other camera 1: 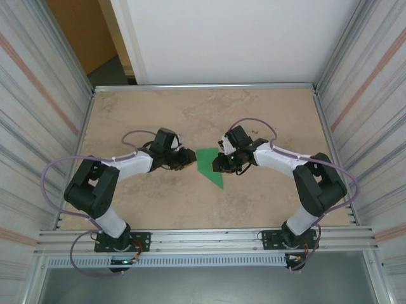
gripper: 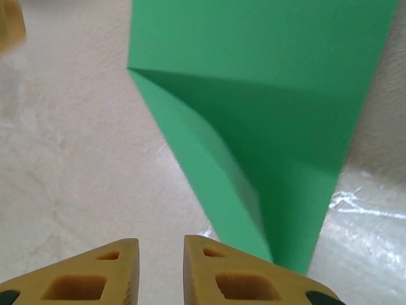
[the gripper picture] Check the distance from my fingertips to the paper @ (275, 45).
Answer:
about 79 millimeters
